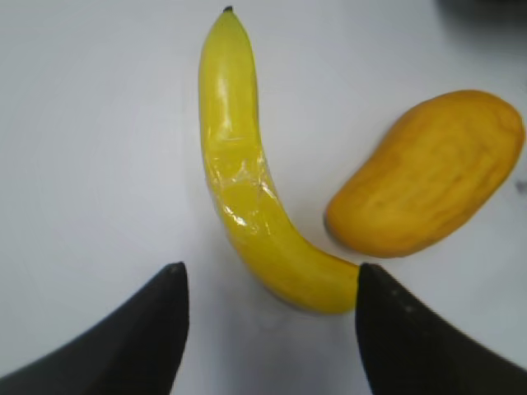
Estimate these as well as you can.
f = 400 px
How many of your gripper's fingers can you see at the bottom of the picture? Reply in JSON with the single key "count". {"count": 2}
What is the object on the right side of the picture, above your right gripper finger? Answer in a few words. An orange-yellow, oval, fruit-like object
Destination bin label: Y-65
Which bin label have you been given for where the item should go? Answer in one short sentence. The item should go to bin Y-65.
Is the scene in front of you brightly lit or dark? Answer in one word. Bright
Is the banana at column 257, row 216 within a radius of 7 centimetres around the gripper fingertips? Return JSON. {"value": false}
